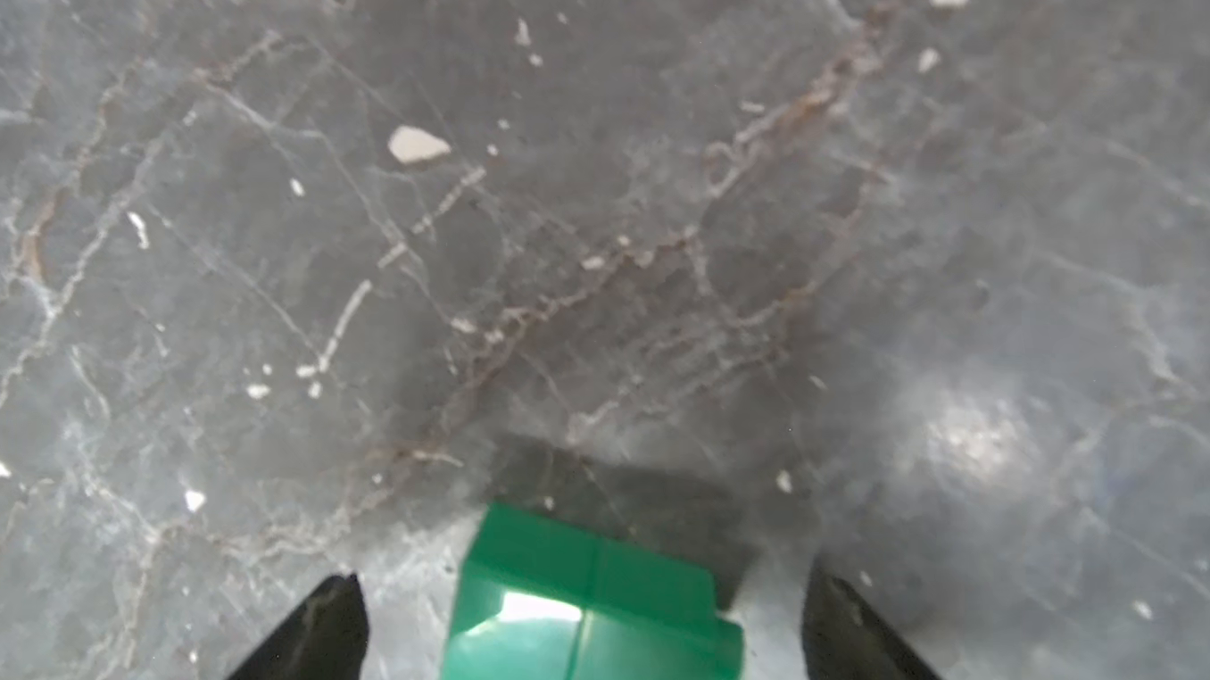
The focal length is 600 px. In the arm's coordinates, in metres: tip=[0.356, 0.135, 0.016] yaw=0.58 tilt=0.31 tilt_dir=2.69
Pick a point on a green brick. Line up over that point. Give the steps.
Green brick: at (580, 652)
Going straight down, the gripper lands at: (593, 603)
Error right in the picture ≈ -0.001 m
Error up in the picture ≈ -0.002 m
Picture right, in the arm's axes = (cos(yaw), sin(yaw)) = (cos(0.58), sin(0.58)) = (0.836, 0.548)
Picture up, in the arm's axes = (-sin(yaw), cos(yaw)) = (-0.548, 0.836)
Move = error right * picture right + error up * picture up = -0.001 * (0.836, 0.548) + (-0.002) * (-0.548, 0.836) = (0.000, -0.002) m
New position = tip + move = (0.356, 0.135) + (0.000, -0.002) = (0.356, 0.133) m
Distance to move = sqrt(0.000^2 + (-0.002)^2) = 0.002 m
Already lined up (within 0.02 m)? 0.002 < 0.02, so yes
